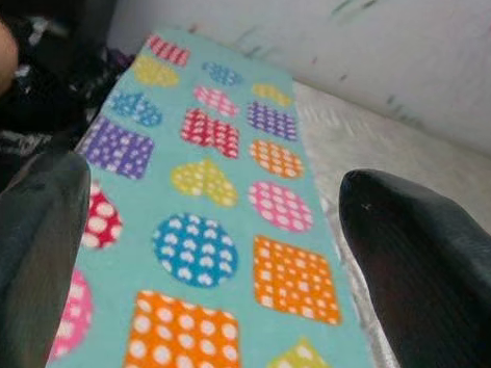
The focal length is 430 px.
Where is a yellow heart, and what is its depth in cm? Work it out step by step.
Pixel: (197, 179)
Edges: (172, 169), (235, 189)
Size in pixels = √((235 − 172)² + (189 − 169)²) = 66 px
Real size ≈ 12.1 cm
Depth = focal length × real size ÷ size in pixels = 430 × 12.1 ÷ 66 = 78.8 cm
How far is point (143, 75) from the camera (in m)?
1.00
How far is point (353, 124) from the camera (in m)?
1.29
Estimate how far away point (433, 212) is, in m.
0.07
